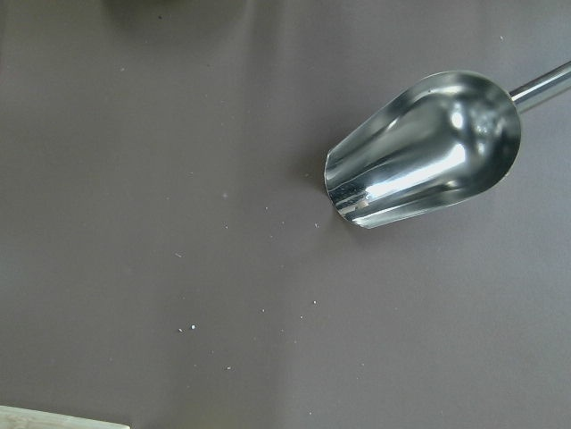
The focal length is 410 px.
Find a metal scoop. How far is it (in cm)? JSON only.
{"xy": [429, 154], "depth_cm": 28.0}
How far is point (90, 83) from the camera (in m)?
0.37
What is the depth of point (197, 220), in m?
0.35
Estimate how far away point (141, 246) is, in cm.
34.9
